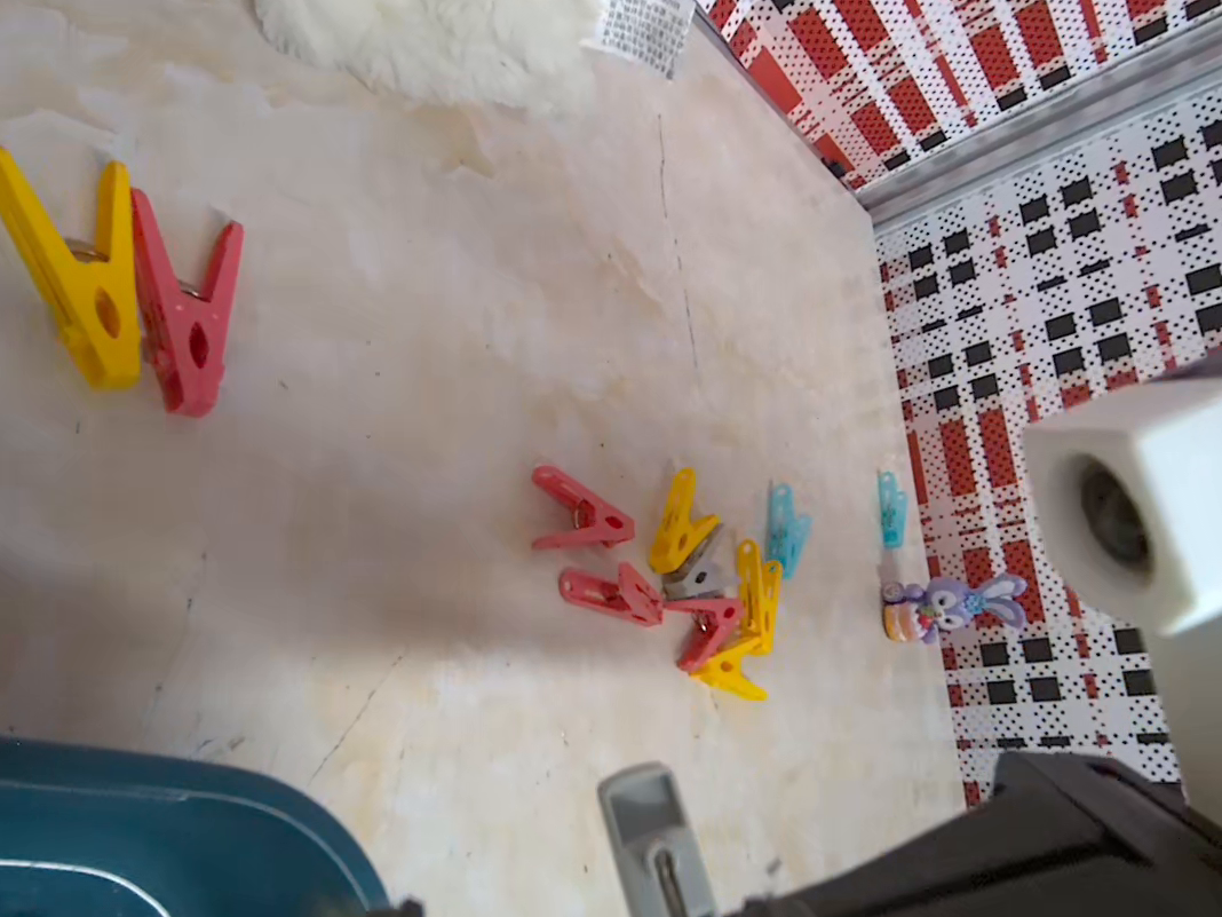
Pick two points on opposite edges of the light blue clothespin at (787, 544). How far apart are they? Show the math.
Real size ≈ 5.6 cm
Edges: (785, 578), (791, 488)
Size in the image = √((791 - 785)² + (578 - 488)²) = 90 px
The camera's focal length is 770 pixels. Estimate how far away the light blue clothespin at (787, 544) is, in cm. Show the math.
Distance from the camera = focal length · real size / size in the image = 770 · 5.6 / 90 = 47.9 cm
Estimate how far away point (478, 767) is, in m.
0.259
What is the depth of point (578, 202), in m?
0.370
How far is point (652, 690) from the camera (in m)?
0.339
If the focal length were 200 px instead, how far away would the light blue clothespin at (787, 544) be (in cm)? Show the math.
Distance from the camera = focal length · real size / size in the image = 200 · 5.6 / 90 = 12.4 cm
